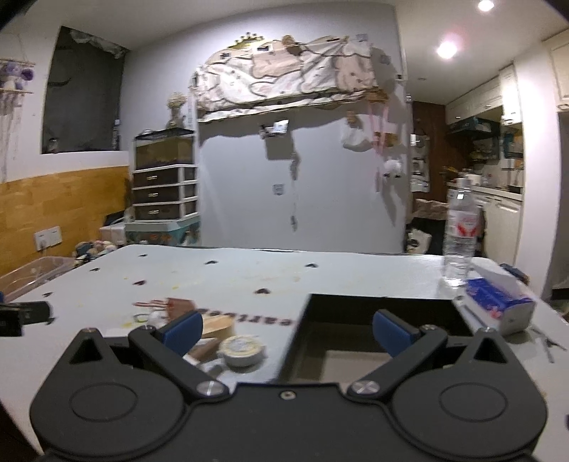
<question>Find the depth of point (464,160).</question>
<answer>It's roughly 274 centimetres from the lens.</answer>
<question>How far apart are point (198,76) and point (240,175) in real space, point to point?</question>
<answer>It's about 63 centimetres.</answer>
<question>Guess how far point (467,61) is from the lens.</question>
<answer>Maybe 135 centimetres.</answer>
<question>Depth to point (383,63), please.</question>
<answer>Its depth is about 102 centimetres.</answer>
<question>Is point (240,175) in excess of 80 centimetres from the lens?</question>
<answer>Yes</answer>
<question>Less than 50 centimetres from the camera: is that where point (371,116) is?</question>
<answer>No</answer>
